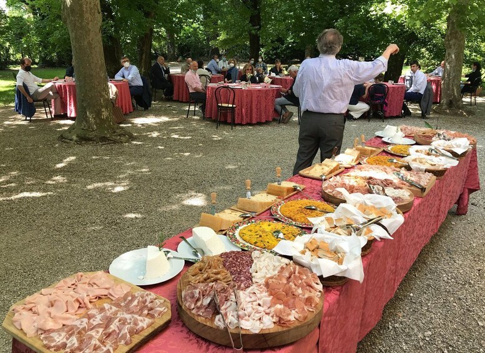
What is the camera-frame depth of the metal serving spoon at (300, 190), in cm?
272.5
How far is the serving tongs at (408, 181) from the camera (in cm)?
275.6
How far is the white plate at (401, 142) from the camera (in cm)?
409.4
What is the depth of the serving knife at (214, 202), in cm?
224.6
